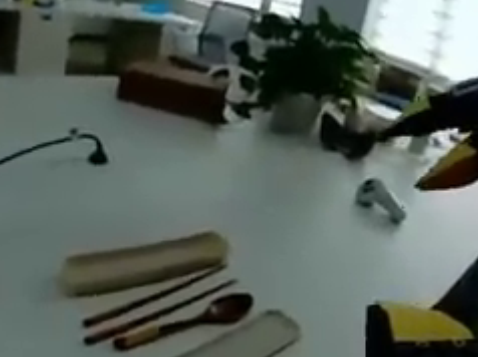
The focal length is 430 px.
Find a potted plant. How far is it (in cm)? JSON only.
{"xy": [310, 63], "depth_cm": 120.7}
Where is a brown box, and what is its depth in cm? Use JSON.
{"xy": [163, 87], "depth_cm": 120.9}
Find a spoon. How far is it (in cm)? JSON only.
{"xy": [225, 311], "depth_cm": 48.3}
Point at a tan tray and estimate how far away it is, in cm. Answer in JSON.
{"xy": [109, 271], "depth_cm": 51.9}
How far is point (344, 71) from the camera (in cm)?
118.9
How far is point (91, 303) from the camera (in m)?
0.46
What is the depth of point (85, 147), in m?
0.87
